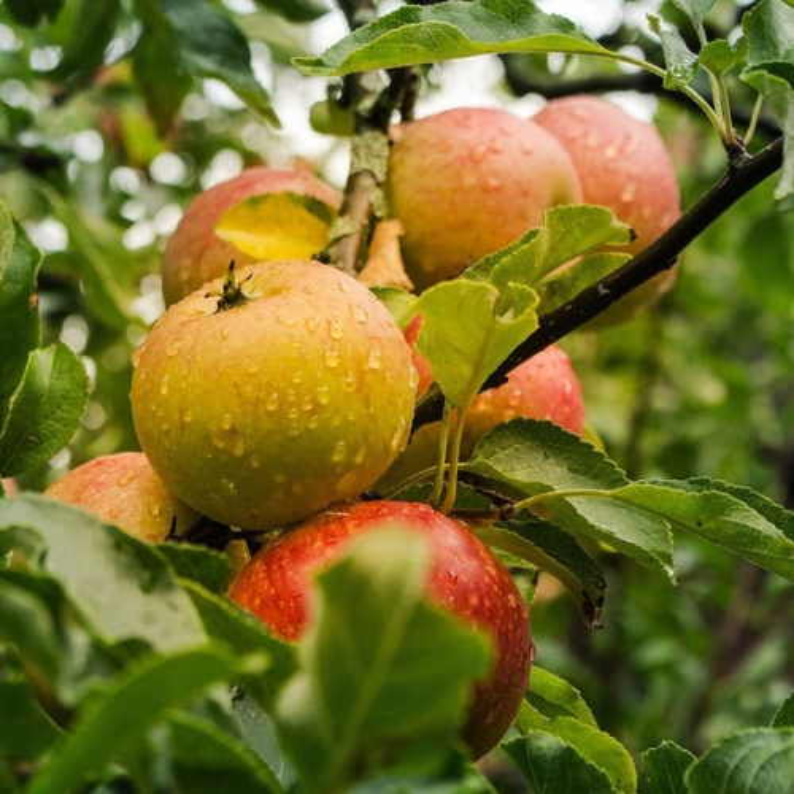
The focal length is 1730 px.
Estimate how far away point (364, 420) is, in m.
0.454
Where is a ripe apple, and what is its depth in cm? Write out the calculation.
Location: (445, 588)
Opposite edges: (273, 540), (531, 651)
Span in the image = sqrt((531 - 273)^2 + (651 - 540)^2) = 281 px
Physical span ≈ 7.2 cm
Distance = focal length * physical span / span in the image = 1730 * 7.2 / 281 = 44.3 cm
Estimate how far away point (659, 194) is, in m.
0.632
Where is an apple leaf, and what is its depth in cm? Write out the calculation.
Location: (551, 558)
Opposite edges: (497, 523), (602, 596)
Span in the image = sqrt((602 - 497)^2 + (596 - 523)^2) = 128 px
Physical span ≈ 3.6 cm
Distance = focal length * physical span / span in the image = 1730 * 3.6 / 128 = 48.7 cm
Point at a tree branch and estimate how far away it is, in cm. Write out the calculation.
Location: (632, 269)
Opposite edges: (416, 427), (782, 151)
Span in the image = sqrt((782 - 416)^2 + (427 - 151)^2) = 458 px
Physical span ≈ 12.6 cm
Distance = focal length * physical span / span in the image = 1730 * 12.6 / 458 = 47.6 cm
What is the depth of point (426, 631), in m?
0.317
